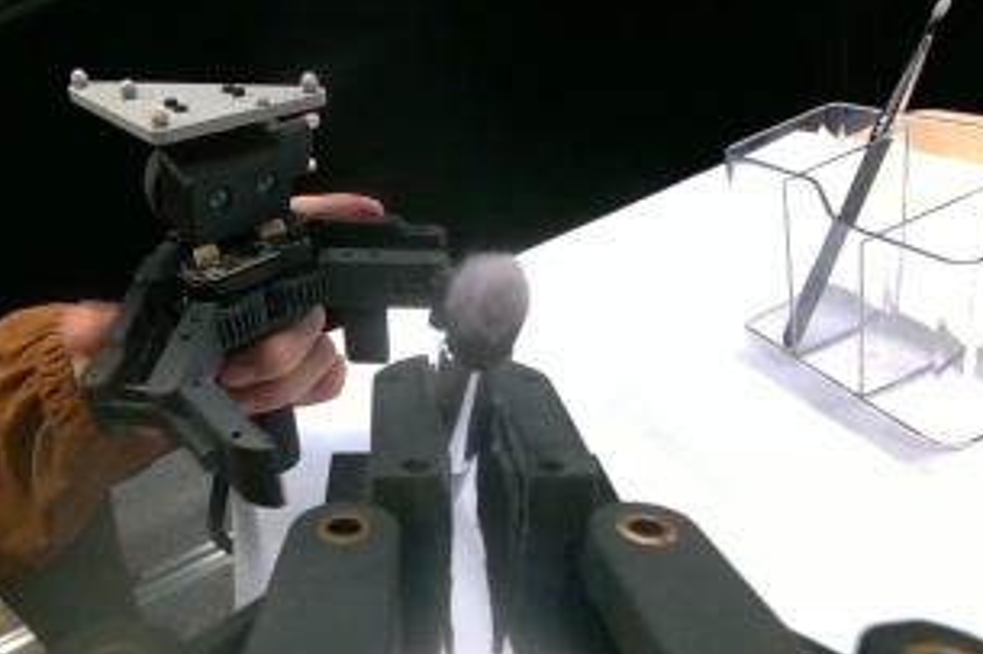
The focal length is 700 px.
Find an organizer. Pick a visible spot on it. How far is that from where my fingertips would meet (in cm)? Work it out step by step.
Where the fingertips would meet: pixel (450, 412), depth: about 11.2 cm
Organizer: pixel (939, 333), depth: about 24.8 cm
Ahead = object depth - fingertip depth = 24.8 - 11.2 = 13.6 cm
Right of the fingertips: about 18.5 cm
Down from the fingertips: about -2.0 cm
Total distance = sqrt(ahead^2 + right^2 + down^2) = sqrt(13.6^2 + 18.5^2 + (-2.0)^2) = 23.0 cm
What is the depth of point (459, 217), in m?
0.934
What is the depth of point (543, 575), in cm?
8.0
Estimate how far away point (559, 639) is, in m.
0.082
